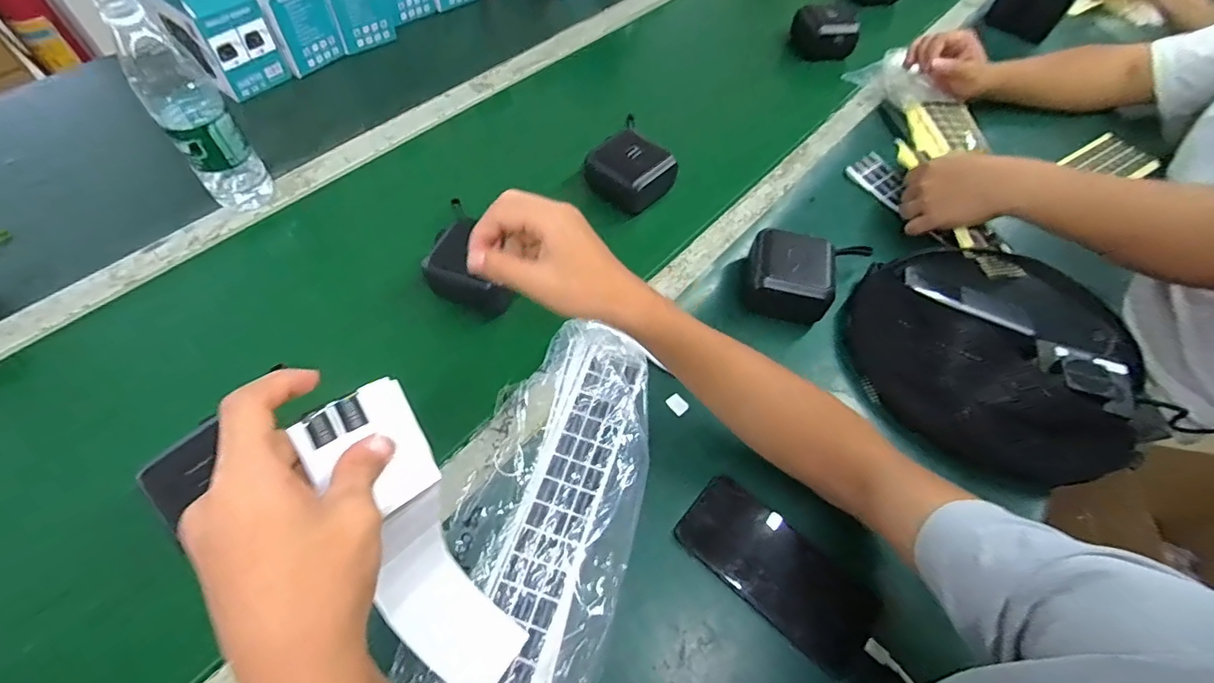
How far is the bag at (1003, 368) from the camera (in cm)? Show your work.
Opposite edges: (873, 265), (1163, 439)
Physical size across the view ~ 34.1 cm
Size in pixels = sqrt((1163 - 873)**2 + (439 - 265)**2) = 338 px
Focal length ~ 520 px
Distance from the camera = focal length * physical size / size in pixels = 520 * 34.1 / 338 = 52.5 cm
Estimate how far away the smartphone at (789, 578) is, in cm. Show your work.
Opposite edges: (689, 506), (865, 656)
Physical size across the view ~ 19.1 cm
Size in pixels = sqrt((865 - 689)**2 + (656 - 506)**2) = 231 px
Distance from the camera = focal length * physical size / size in pixels = 520 * 19.1 / 231 = 43.0 cm
